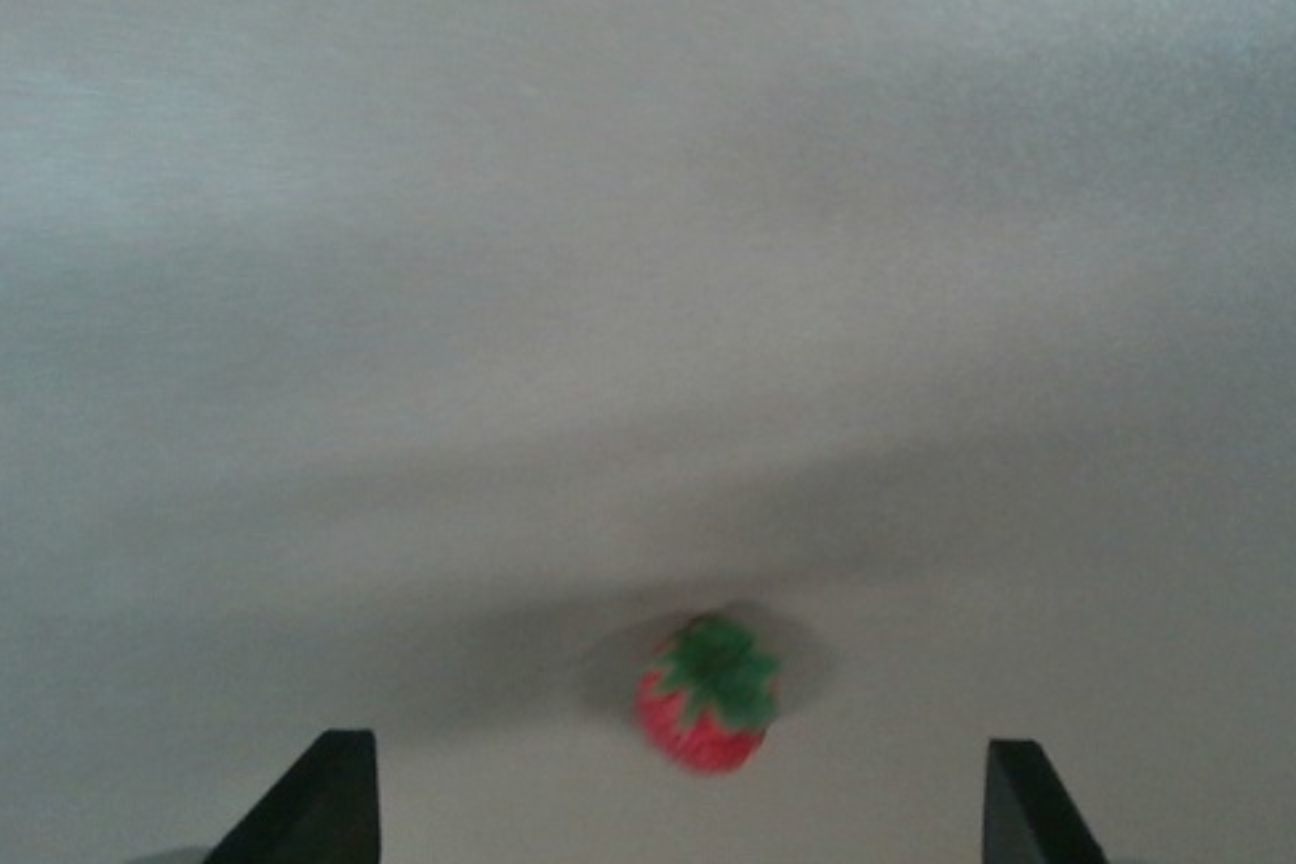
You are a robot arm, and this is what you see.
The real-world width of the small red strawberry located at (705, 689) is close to 29 mm.
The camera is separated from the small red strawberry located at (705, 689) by 222 mm.
